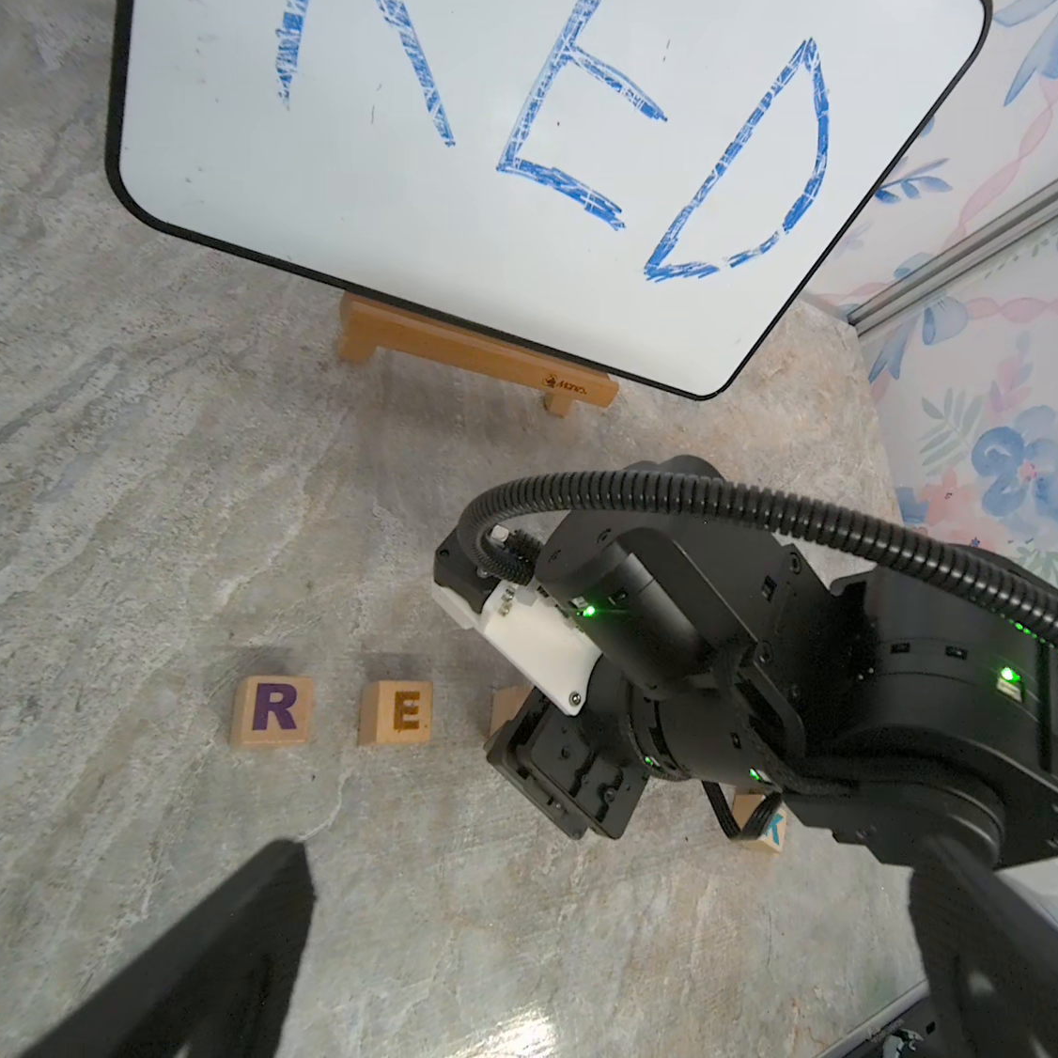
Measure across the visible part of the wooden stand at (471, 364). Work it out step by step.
Physical size ≈ 18.7 cm
Endpoints: (343, 325), (606, 406)
Size in pixels = √((606 − 343)² + (406 − 325)²) = 275 px
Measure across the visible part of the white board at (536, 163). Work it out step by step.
Physical size ≈ 44.5 cm
Endpoints: (110, 163), (891, 163)
Size in pixels = 891 − 110 = 781 px
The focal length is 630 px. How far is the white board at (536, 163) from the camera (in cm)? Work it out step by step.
Distance = focal length × physical size / size in pixels = 630 × 44.5 / 781 = 35.9 cm
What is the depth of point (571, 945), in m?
0.384
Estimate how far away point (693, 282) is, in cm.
44.8
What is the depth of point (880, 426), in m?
0.918
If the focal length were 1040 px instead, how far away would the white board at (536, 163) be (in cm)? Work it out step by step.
Distance = focal length × physical size / size in pixels = 1040 × 44.5 / 781 = 59.3 cm
